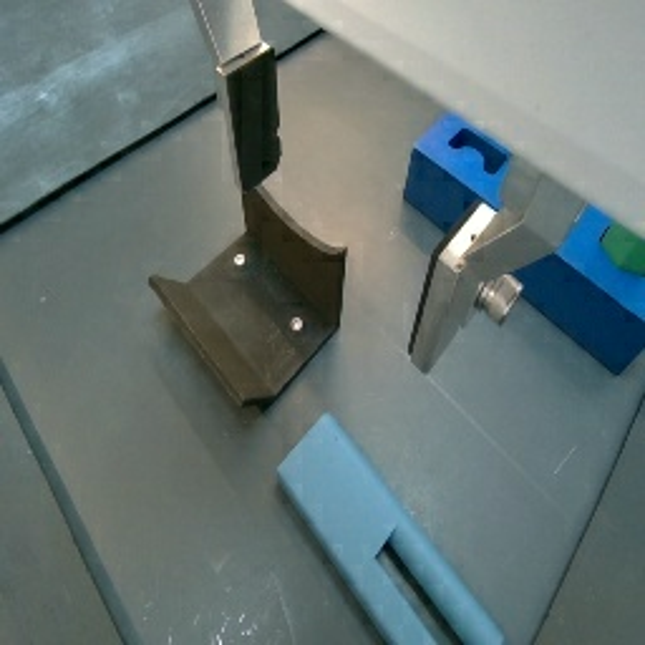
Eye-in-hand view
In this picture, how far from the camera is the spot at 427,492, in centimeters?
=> 28.1 cm
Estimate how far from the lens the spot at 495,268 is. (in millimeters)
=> 101 mm
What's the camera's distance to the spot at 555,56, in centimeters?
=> 6.0 cm
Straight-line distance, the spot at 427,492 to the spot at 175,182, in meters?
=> 0.338 m
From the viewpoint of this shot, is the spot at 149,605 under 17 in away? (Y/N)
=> Y
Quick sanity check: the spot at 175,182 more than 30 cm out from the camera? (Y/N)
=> Y
